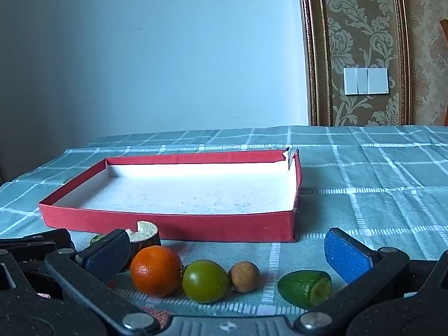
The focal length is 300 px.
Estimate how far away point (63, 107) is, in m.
0.974
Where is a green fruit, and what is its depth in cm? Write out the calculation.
Pixel: (204, 283)
Edge pixels: (182, 281), (229, 281)
Size in pixels = 229 − 182 = 47 px
Physical size ≈ 3.5 cm
Depth = focal length × physical size / size in pixels = 300 × 3.5 / 47 = 22.3 cm
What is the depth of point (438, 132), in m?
0.602
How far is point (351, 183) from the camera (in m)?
0.403
